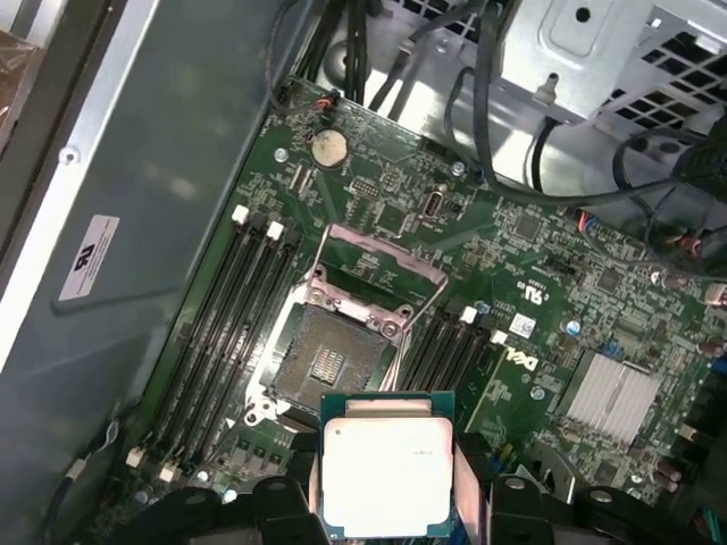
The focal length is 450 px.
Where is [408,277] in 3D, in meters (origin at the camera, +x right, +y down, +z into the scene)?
(0.026, 0.000, 0.264)

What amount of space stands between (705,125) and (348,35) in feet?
0.67

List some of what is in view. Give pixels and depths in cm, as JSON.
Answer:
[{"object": "motherboard", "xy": [511, 274], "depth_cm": 26.5}, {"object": "open socket", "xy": [331, 361], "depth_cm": 26.1}, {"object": "cpu", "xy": [386, 470], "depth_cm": 14.3}]

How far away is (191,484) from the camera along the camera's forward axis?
265 mm

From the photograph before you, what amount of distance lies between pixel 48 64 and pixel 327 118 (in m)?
0.17

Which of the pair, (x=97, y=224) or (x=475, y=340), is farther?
(x=475, y=340)

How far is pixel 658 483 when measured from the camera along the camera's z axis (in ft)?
0.90

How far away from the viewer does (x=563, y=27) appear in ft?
0.58

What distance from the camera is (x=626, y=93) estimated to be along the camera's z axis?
0.24 m

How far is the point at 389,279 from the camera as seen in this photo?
0.26 m

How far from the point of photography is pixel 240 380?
264 millimetres

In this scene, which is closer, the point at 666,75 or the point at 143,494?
the point at 666,75

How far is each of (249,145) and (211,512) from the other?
0.20 meters

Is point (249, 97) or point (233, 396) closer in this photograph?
point (249, 97)

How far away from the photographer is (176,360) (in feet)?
0.85

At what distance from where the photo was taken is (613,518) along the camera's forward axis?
0.307ft

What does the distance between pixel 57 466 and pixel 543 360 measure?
26.0 centimetres

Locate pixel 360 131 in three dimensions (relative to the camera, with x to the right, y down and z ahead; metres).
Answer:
(-0.002, -0.084, 0.258)
